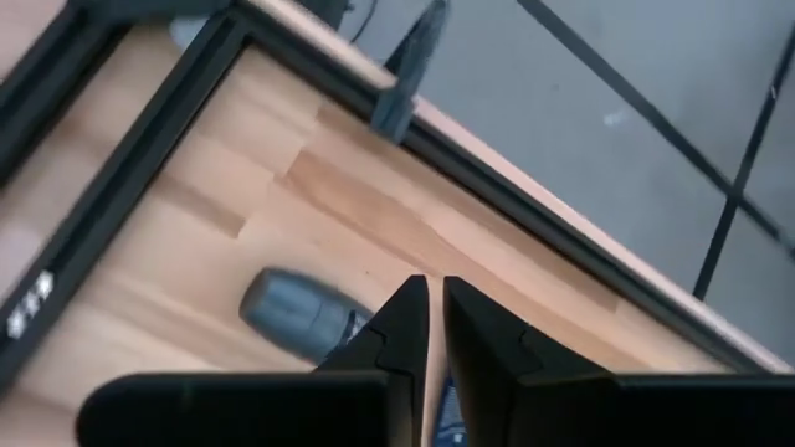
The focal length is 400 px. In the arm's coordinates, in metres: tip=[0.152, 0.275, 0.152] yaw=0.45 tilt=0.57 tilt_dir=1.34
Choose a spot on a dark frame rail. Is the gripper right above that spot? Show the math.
Dark frame rail: at (113, 186)
Going straight down, the gripper lands at: (322, 277)
Offset right in the picture ≈ -0.113 m
Offset up in the picture ≈ 0.049 m
Picture right, in the arm's axes = (cos(yaw), sin(yaw)) = (cos(0.45), sin(0.45)) = (0.900, 0.435)
Picture up, in the arm's axes = (-sin(yaw), cos(yaw)) = (-0.435, 0.900)
Move = offset right · picture right + offset up · picture up = -0.113 · (0.900, 0.435) + 0.049 · (-0.435, 0.900) = (-0.123, -0.005) m
Goal = tip + move = (0.152, 0.275) + (-0.123, -0.005) = (0.029, 0.270) m
Length of the move = √((-0.123)² + (-0.005)²) = 0.123 m
Lined up (within 0.02 m)? 0.123 ≥ 0.02, so no
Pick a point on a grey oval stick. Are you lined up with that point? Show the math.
Grey oval stick: at (298, 314)
Going straight down, the gripper lands at: (322, 277)
Offset right in the picture ≈ -0.021 m
Offset up in the picture ≈ -0.018 m
Picture right, in the arm's axes = (cos(yaw), sin(yaw)) = (cos(0.45), sin(0.45)) = (0.900, 0.435)
Picture up, in the arm's axes = (-sin(yaw), cos(yaw)) = (-0.435, 0.900)
Move = offset right · picture right + offset up · picture up = -0.021 · (0.900, 0.435) + (-0.018) · (-0.435, 0.900) = (-0.011, -0.025) m
Goal = tip + move = (0.152, 0.275) + (-0.011, -0.025) = (0.141, 0.250) m
Length of the move = √((-0.011)² + (-0.025)²) = 0.027 m
Lined up (within 0.02 m)? 0.027 ≥ 0.02, so no
